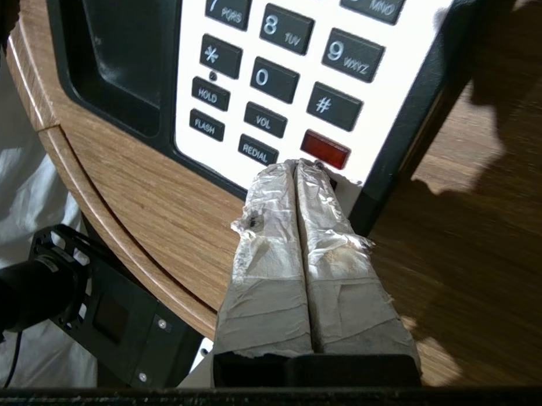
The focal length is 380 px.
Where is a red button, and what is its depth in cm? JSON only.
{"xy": [325, 148], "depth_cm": 11.1}
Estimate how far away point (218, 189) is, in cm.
18.1
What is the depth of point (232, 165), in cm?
13.3
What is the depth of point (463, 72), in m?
0.12
